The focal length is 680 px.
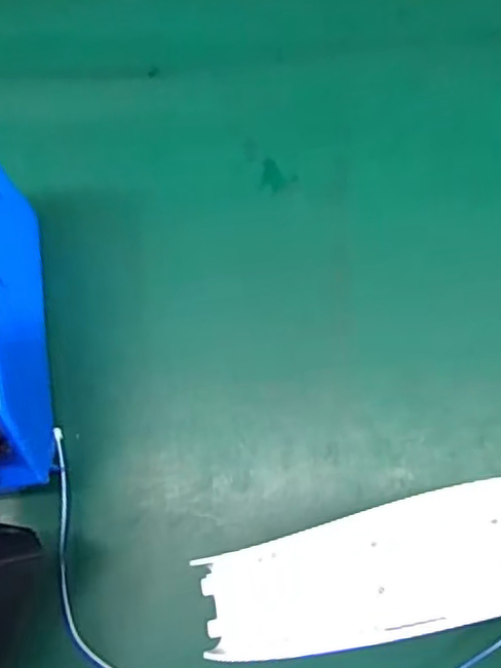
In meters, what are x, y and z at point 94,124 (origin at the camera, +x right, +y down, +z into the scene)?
(-0.072, -0.098, 0.358)

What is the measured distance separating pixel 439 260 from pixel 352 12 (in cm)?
13.5

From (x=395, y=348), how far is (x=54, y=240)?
6.65 inches

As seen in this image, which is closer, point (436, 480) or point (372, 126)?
point (436, 480)

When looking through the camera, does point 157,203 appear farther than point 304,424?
Yes

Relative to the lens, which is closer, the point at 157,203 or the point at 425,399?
the point at 425,399

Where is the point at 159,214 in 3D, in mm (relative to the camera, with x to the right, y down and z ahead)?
(-41, -54, 343)

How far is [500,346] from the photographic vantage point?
308 millimetres

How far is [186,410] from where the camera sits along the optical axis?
1.044 ft

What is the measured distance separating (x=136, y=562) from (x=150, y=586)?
0.012m

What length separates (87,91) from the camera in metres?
0.363

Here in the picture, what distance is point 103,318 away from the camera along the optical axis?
333 mm

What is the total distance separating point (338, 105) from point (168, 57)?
0.287 ft

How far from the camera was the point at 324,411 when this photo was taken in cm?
31.0

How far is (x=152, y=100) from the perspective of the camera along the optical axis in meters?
0.359

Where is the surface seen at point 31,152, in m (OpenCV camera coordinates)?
(-0.102, -0.084, 0.358)

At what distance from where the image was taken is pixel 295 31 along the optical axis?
36.1cm

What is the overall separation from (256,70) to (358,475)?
0.676 ft

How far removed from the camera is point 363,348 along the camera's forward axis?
315 millimetres

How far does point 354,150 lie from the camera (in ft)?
1.105

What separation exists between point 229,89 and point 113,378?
0.501ft
